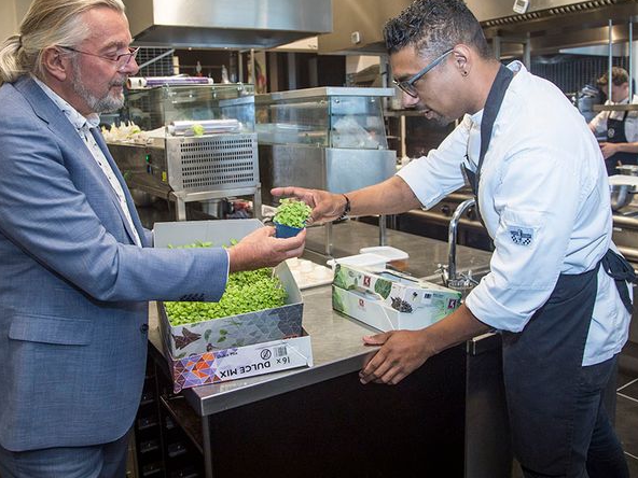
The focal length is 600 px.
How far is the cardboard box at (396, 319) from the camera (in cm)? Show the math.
Edge pixels: (331, 294), (457, 307)
Physical size ≈ 37.0 cm
Size in pixels = √((457 − 331)² + (307 − 294)²) = 127 px
Depth = focal length × physical size ÷ size in pixels = 600 × 37.0 ÷ 127 = 174.8 cm
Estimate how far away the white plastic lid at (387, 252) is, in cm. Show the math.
Edge pixels: (364, 247), (408, 258)
Physical size ≈ 18.4 cm
Size in pixels = √((408 − 364)² + (258 − 247)²) = 45 px
Depth = focal length × physical size ÷ size in pixels = 600 × 18.4 ÷ 45 = 245.3 cm
